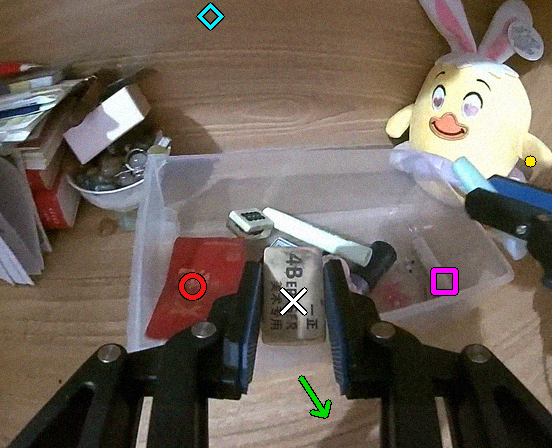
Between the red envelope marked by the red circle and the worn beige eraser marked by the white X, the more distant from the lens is the red envelope.
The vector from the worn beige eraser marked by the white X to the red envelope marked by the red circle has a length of 9.8 centimeters.
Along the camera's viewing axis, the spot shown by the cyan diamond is 24.9 centimeters out.
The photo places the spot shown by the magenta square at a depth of 25.5 centimeters.
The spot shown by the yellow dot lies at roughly 24.5 centimeters from the camera.
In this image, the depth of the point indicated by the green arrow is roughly 18.7 centimeters.
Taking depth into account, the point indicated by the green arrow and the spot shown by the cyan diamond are 34.8 centimeters apart.
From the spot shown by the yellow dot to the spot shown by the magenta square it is 16.1 centimeters.
